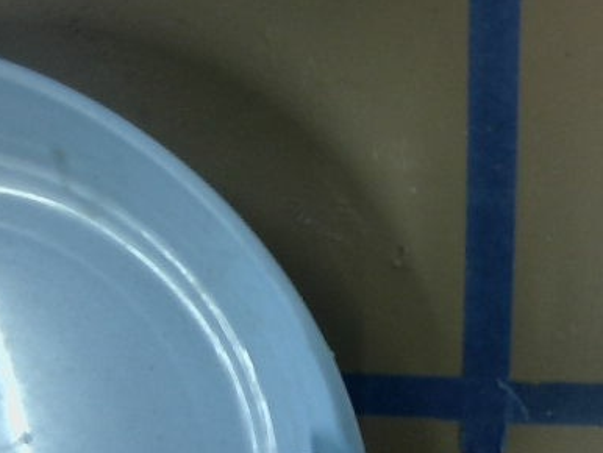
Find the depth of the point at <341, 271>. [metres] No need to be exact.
0.16 m
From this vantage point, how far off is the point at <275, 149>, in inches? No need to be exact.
6 in
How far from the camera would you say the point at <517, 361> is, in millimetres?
156 mm
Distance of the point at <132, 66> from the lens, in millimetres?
155 mm
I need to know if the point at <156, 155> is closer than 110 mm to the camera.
no
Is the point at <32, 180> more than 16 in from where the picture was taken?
no
